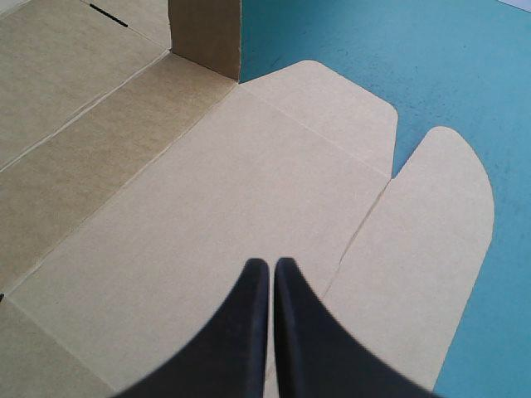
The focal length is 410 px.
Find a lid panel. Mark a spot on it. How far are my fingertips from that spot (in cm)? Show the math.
Where the fingertips would meet: pixel (269, 287), depth ≈ 12.2 cm
Lid panel: pixel (250, 191), depth ≈ 36.6 cm
Forward = object depth − fingertip depth = 36.6 − 12.2 = 24.4 cm
Right of the fingertips ≈ -1.4 cm
Down from the fingertips ≈ -2.2 cm
Total distance = √(forward² + right² + down²) = √(24.4² + (-1.4)² + (-2.2)²) = 24.5 cm
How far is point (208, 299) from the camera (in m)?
0.31
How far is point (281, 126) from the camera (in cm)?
41.5
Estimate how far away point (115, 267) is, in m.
0.31
